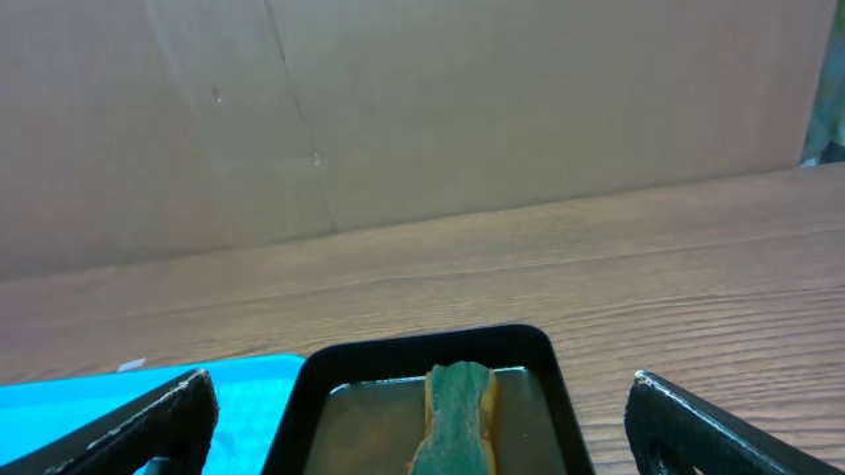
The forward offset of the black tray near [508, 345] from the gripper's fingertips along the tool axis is 19 centimetres.
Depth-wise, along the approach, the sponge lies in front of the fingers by 15 centimetres.
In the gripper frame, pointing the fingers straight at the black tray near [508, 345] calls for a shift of 7 centimetres to the right and 14 centimetres down.
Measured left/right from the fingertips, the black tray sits 7 centimetres to the right.
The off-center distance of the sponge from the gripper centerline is 3 centimetres to the right.
